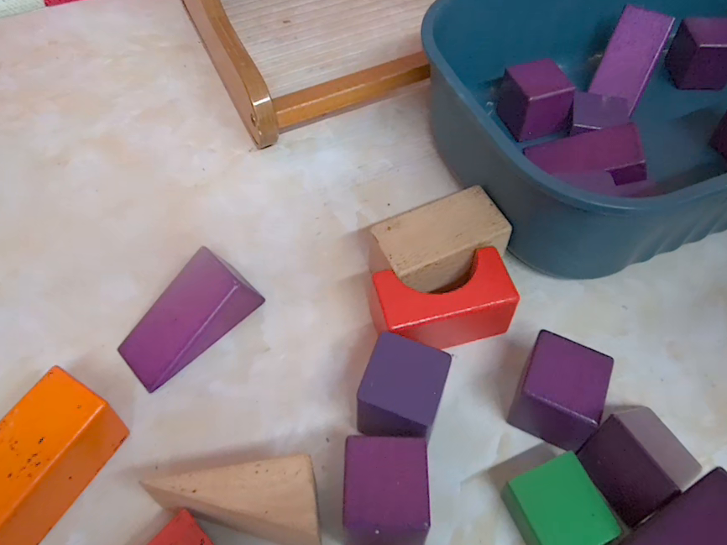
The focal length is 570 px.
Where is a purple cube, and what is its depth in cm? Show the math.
Pixel: (556, 411)
Endpoints: (544, 440), (582, 345)
Size in the image = √((582 − 544)² + (440 − 345)²) = 102 px
Real size ≈ 3.8 cm
Distance from the camera = focal length × real size ÷ size in the image = 570 × 3.8 ÷ 102 = 21.2 cm
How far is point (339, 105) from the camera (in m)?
0.325
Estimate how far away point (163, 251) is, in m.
0.288
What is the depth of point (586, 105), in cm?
30.9
